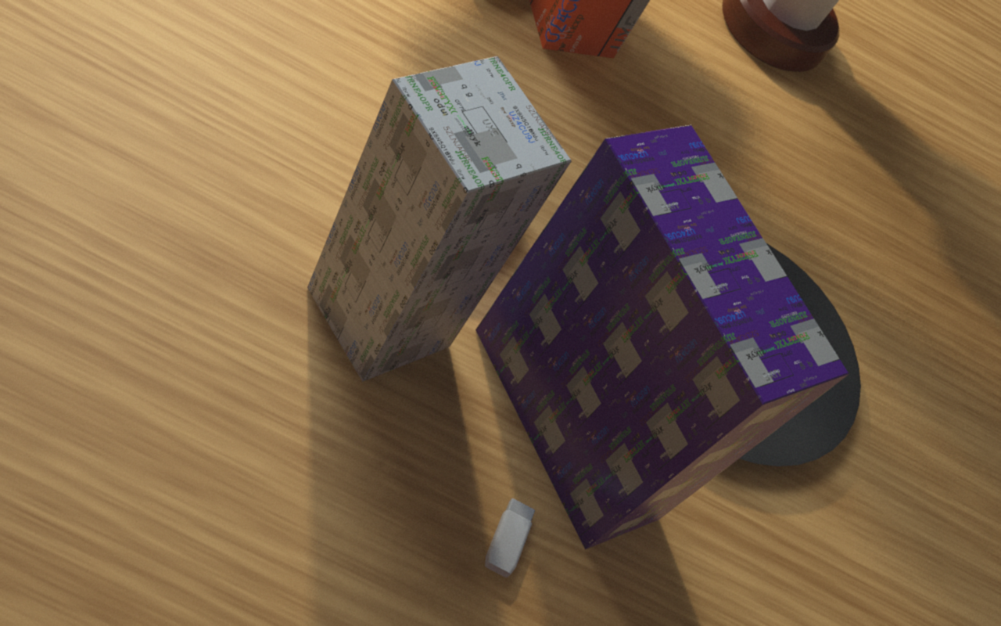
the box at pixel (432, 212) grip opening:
4 inches
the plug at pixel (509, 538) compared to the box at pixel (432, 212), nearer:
the box
